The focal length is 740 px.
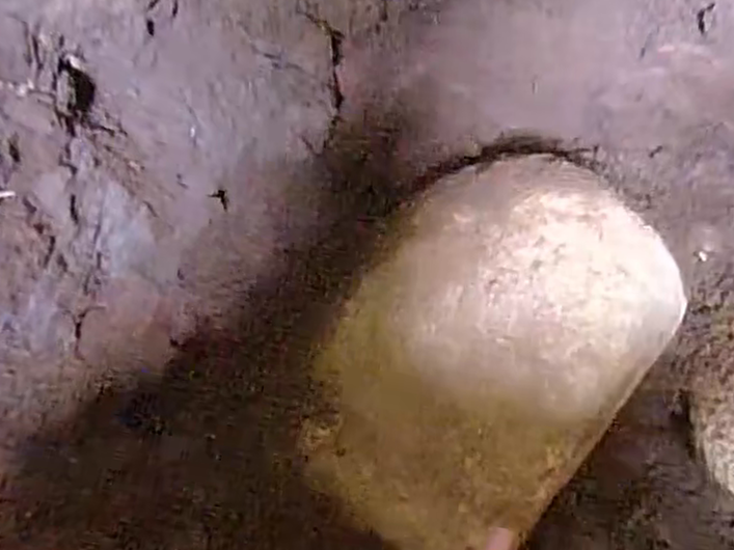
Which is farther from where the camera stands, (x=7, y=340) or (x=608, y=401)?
(x=608, y=401)

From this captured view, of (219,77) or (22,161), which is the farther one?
(219,77)

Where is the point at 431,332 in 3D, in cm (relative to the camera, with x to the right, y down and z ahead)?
(4.4, 3.9, 49.9)

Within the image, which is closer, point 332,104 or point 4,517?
point 4,517

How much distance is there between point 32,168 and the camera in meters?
0.39

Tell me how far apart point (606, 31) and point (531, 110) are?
0.264ft

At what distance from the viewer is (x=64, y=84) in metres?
0.40

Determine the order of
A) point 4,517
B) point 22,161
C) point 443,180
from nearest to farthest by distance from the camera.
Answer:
point 22,161 < point 4,517 < point 443,180

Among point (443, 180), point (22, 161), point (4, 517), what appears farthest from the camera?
point (443, 180)

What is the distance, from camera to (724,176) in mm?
611

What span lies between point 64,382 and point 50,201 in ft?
0.37

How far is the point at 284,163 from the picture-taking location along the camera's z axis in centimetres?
49.4

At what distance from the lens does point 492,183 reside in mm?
522

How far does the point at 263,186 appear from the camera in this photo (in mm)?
492

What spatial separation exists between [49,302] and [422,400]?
9.58 inches

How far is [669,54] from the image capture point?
1.831ft

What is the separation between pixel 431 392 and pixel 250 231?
164 millimetres

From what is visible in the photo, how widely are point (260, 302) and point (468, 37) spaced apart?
245mm

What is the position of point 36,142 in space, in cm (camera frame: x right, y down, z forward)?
(-17.1, -6.9, 38.4)

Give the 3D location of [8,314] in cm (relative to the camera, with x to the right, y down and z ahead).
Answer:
(-19.3, 2.2, 39.9)

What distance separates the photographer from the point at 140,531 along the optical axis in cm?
50.2

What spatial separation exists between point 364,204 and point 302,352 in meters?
0.12

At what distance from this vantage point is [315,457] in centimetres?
55.6
